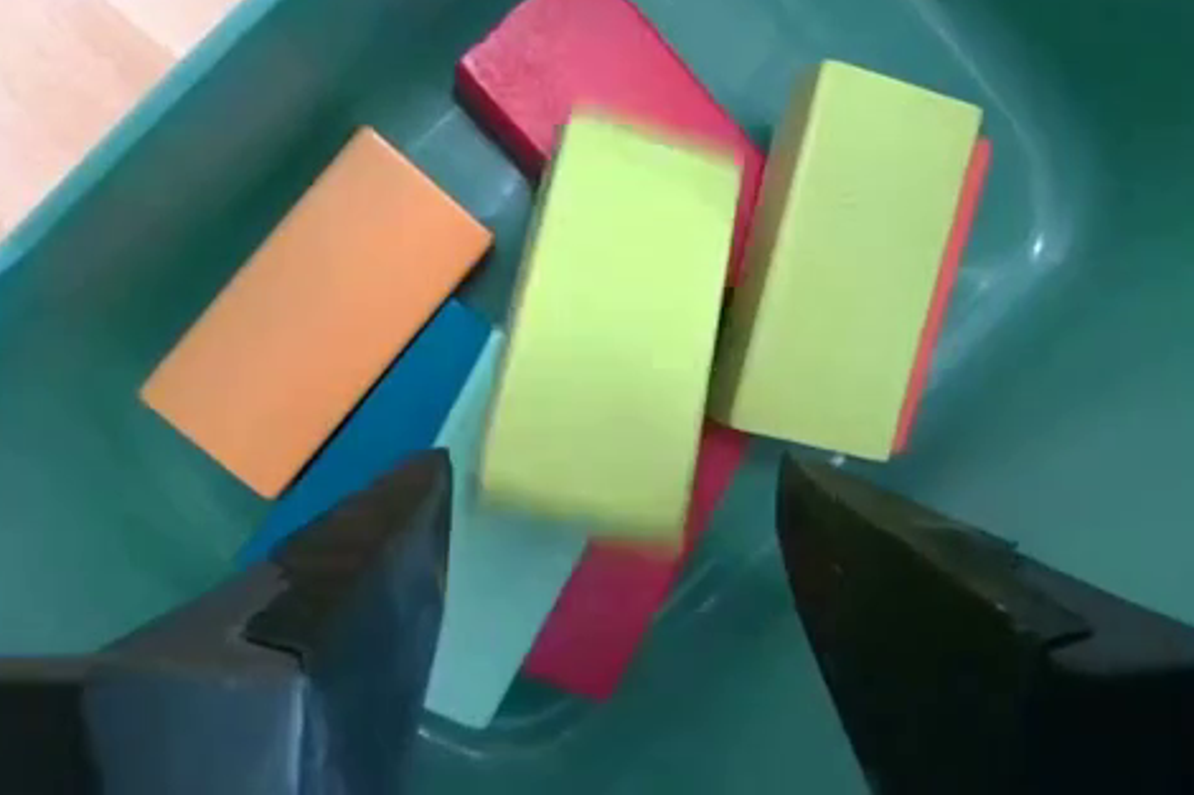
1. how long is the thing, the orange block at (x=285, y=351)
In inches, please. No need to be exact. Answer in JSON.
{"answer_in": 2}
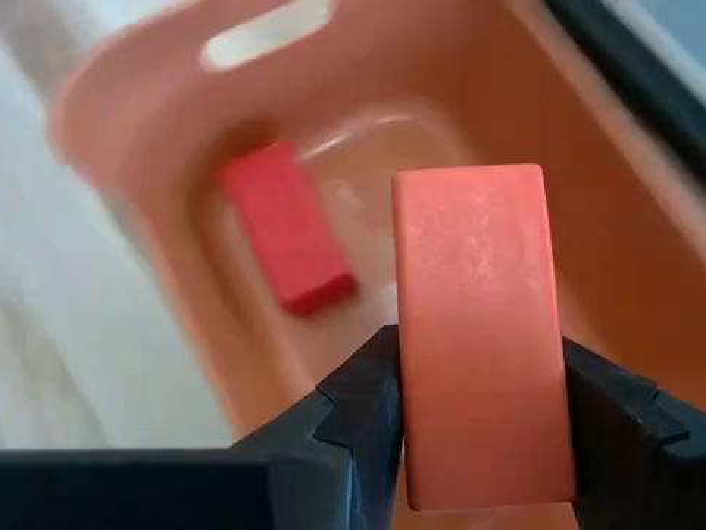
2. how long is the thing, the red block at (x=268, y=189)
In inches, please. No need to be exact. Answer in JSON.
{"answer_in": 3}
